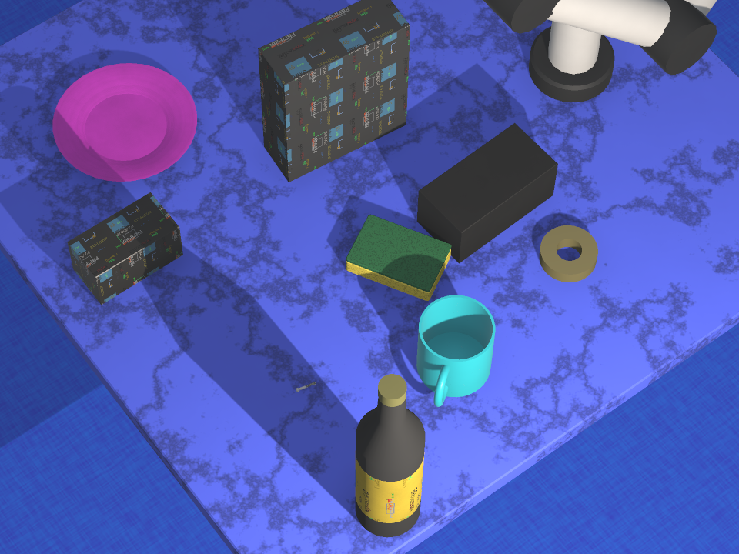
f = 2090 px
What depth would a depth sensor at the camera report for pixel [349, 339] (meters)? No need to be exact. 2.5
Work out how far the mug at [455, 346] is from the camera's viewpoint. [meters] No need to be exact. 2.5
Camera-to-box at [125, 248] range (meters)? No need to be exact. 2.5
